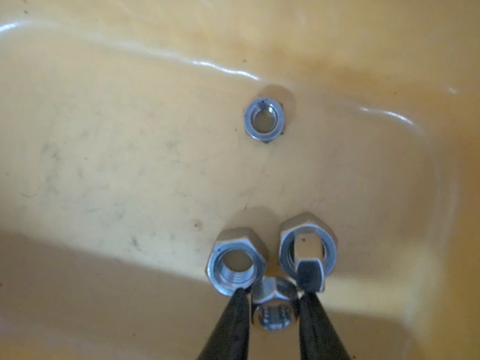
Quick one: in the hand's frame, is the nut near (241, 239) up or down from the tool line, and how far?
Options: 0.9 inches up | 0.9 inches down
0.9 inches up
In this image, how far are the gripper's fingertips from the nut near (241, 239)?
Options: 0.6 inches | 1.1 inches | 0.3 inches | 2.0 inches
1.1 inches
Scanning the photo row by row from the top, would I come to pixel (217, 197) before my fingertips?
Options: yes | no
yes
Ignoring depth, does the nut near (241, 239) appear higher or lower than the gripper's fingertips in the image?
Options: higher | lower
higher
